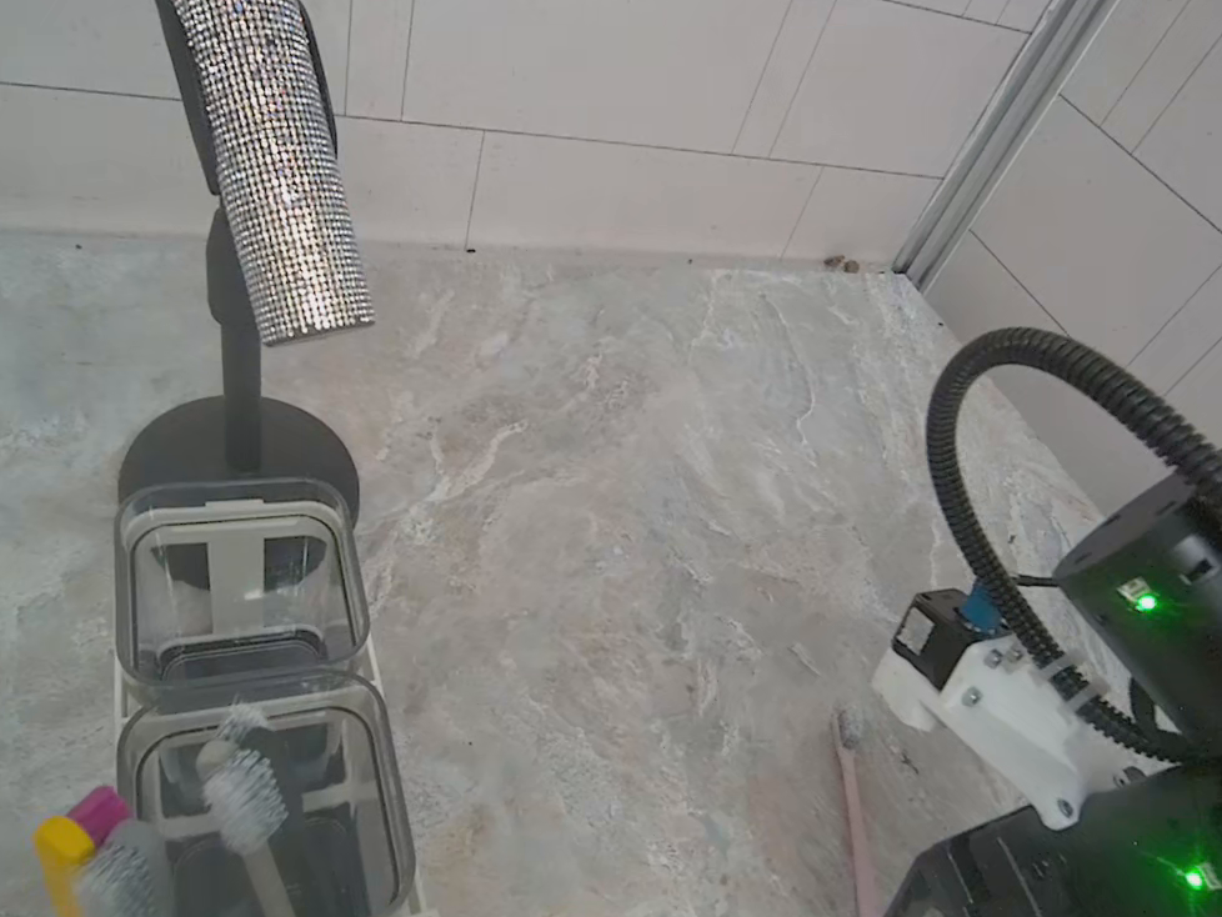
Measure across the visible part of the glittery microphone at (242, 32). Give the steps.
True size ≈ 3.4 cm
Edge pixels: (190, 46), (302, 18)
Size in pixels = sqrt((302 - 190)^2 + (46 - 18)^2) = 115 px
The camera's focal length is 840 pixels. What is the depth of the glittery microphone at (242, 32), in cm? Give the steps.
Distance = focal length * true size / size in pixels = 840 * 3.4 / 115 = 24.8 cm
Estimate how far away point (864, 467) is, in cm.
58.6
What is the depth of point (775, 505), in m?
0.54
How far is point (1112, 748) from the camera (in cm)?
26.0
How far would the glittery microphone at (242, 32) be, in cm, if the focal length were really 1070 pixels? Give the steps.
Distance = focal length * true size / size in pixels = 1070 * 3.4 / 115 = 31.6 cm
